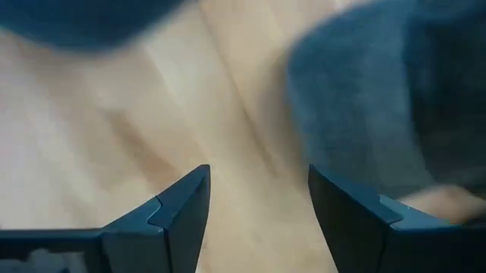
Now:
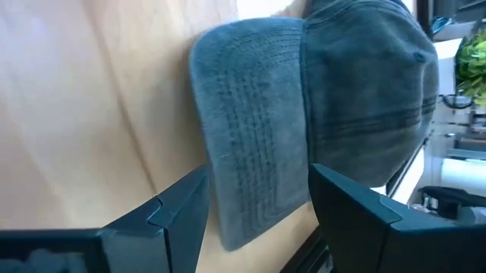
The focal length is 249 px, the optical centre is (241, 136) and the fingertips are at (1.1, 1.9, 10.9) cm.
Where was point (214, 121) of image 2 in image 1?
[304, 110]
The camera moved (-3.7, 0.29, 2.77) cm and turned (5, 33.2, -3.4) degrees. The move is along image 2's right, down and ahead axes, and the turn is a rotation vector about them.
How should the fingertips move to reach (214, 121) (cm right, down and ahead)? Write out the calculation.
Same point in image 1: (304, 110)
Lens distortion: small
Corrected for the turn = (304, 110) rotated by (-5, -33.2, 3.4) degrees = (156, 131)
Shift in x = 156 - 214 = -58 px
Pixels from centre = 156 - 241 = -85 px
Depth = (focal length * move right - pixels from centre * move ahead) / shift = (249 * (-3.7) - (-85) * 2.77) / (-58) = (-921.3 - (-235.45)) / (-58) = -685.85 / (-58) = 11.8 cm
Right of the camera = (x - centre x) * depth / focal length = (214 - 241) * 11.8 / 249 = -1.3 cm
Down from the camera = (y - centre y) * depth / focal length = (121 - 136) * 11.8 / 249 = -0.7 cm
From the fingertips = (right, down, depth) - fingertips = (-1.3, -0.7, 11.8) - (1.1, 1.9, 10.9) = (-2.4, -2.6, 0.9) cm
Would the fingertips close on that exact spot? no
